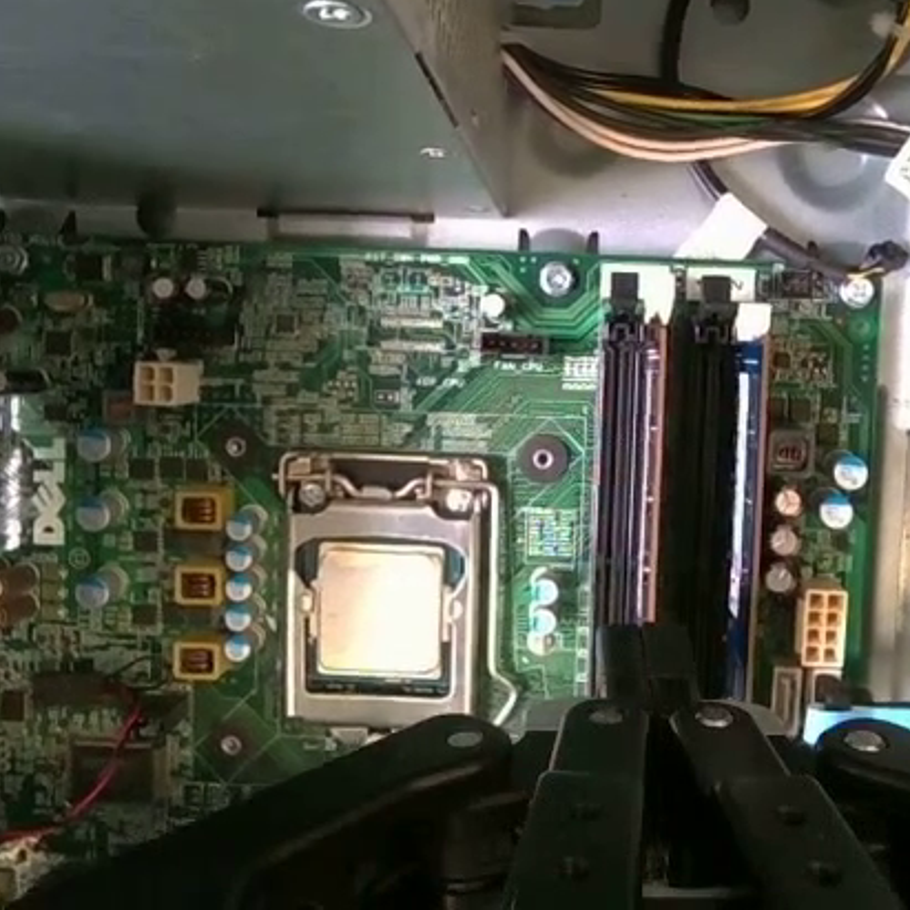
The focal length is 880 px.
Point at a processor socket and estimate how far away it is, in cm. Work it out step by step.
Pixel: (390, 532)
Edges: (288, 591), (479, 591)
Apparent size = 479 - 288 = 191 px
True size ≈ 4.6 cm
Depth = focal length · true size / apparent size = 880 · 4.6 / 191 = 21.2 cm
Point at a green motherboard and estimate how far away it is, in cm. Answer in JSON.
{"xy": [253, 494], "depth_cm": 21.3}
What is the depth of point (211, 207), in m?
0.214
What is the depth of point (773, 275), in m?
0.211
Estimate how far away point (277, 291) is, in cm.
21.1
